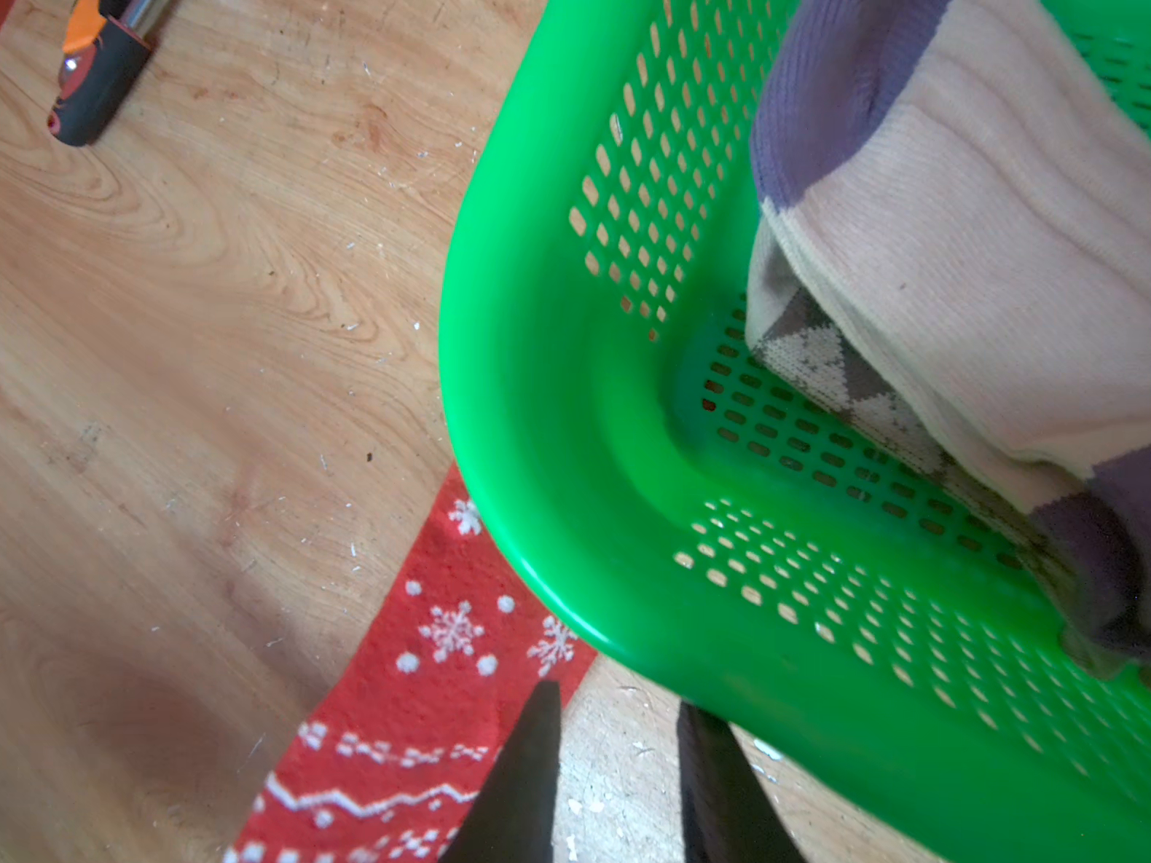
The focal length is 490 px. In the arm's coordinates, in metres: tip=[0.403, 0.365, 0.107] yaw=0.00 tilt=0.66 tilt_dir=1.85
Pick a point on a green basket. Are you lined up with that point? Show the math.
Green basket: pixel (993, 757)
Spot straight below the gripper: (673, 617)
Error right in the picture: about 0.060 m
Error up in the picture: about 0.000 m
Picture right, in the arm's axes = (cos(yaw), sin(yaw)) = (cos(0.00), sin(0.00)) = (1.000, 0.000)
Picture up, in the arm's axes = (-sin(yaw), cos(yaw)) = (0.000, 1.000)
Move = error right * picture right + error up * picture up = 0.060 * (1.000, 0.000) + 0.000 * (0.000, 1.000) = (0.060, 0.000) m
New position = tip + move = (0.403, 0.365) + (0.060, 0.000) = (0.463, 0.365) m
Distance to move = sqrt(0.060^2 + 0.000^2) = 0.060 m
Lined up (within 0.02 m)? 0.060 >= 0.02, so no
